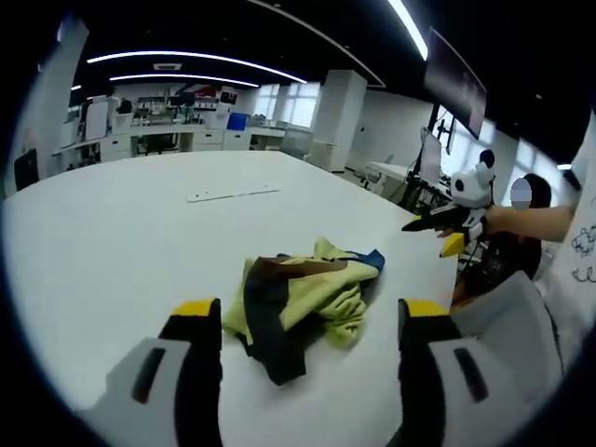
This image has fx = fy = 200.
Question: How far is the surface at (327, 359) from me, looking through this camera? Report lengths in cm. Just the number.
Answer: 18.6

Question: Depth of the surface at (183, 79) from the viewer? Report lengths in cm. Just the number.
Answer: 424.3

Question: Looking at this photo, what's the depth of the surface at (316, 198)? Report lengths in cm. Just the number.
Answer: 63.3

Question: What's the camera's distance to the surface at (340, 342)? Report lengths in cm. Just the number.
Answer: 21.2

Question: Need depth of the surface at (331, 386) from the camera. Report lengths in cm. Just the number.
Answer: 15.5

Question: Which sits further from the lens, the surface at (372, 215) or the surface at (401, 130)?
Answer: surface at (401, 130)

